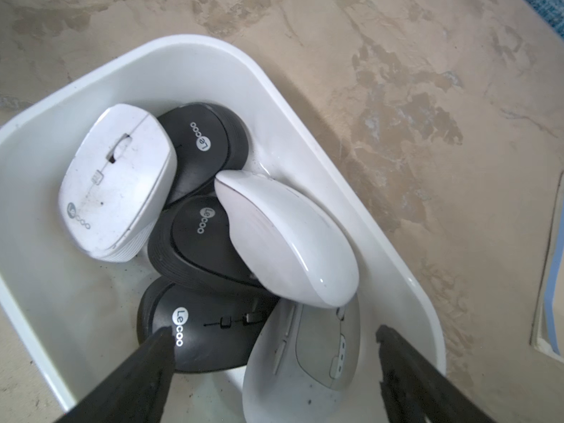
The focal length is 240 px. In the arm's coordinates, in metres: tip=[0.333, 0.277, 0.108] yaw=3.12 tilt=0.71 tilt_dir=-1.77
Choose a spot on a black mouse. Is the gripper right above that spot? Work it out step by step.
Black mouse: pixel (217, 323)
Going straight down, the gripper lands at: (262, 312)
Gap right in the image ≈ -0.029 m
Gap up in the image ≈ -0.005 m
Image right, in the arm's axes = (cos(yaw), sin(yaw)) = (cos(3.12), sin(3.12)) = (-1.000, 0.022)
Image up, in the arm's axes = (-sin(yaw), cos(yaw)) = (-0.022, -1.000)
Move = gap right × image right + gap up × image up = -0.029 × (-1.000, 0.022) + (-0.005) × (-0.022, -1.000) = (0.029, 0.004) m
Goal = tip + move = (0.333, 0.277) + (0.029, 0.004) = (0.362, 0.281) m
Length of the move = √(0.029² + 0.004²) = 0.029 m
Lined up (within 0.02 m)? 0.029 ≥ 0.02, so no
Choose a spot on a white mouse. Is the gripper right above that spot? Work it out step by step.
White mouse: pixel (288, 240)
Going straight down, the gripper lands at: (262, 312)
Gap right in the image ≈ 0.008 m
Gap up in the image ≈ 0.040 m
Image right, in the arm's axes = (cos(yaw), sin(yaw)) = (cos(3.12), sin(3.12)) = (-1.000, 0.022)
Image up, in the arm's axes = (-sin(yaw), cos(yaw)) = (-0.022, -1.000)
Move = gap right × image right + gap up × image up = 0.008 × (-1.000, 0.022) + 0.040 × (-0.022, -1.000) = (-0.009, -0.040) m
Goal = tip + move = (0.333, 0.277) + (-0.009, -0.040) = (0.324, 0.237) m
Length of the move = √((-0.009)² + (-0.040)²) = 0.041 m
Lined up (within 0.02 m)? 0.041 ≥ 0.02, so no
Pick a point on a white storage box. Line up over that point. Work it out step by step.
White storage box: pixel (67, 297)
Going straight down, the gripper lands at: (262, 312)
Gap right in the image ≈ -0.113 m
Gap up in the image ≈ 0.011 m
Image right, in the arm's axes = (cos(yaw), sin(yaw)) = (cos(3.12), sin(3.12)) = (-1.000, 0.022)
Image up, in the arm's axes = (-sin(yaw), cos(yaw)) = (-0.022, -1.000)
Move = gap right × image right + gap up × image up = -0.113 × (-1.000, 0.022) + 0.011 × (-0.022, -1.000) = (0.113, -0.013) m
Goal = tip + move = (0.333, 0.277) + (0.113, -0.013) = (0.446, 0.264) m
Length of the move = √(0.113² + (-0.013)²) = 0.114 m
Lined up already (within 0.02 m)? 0.114 ≥ 0.02, so no
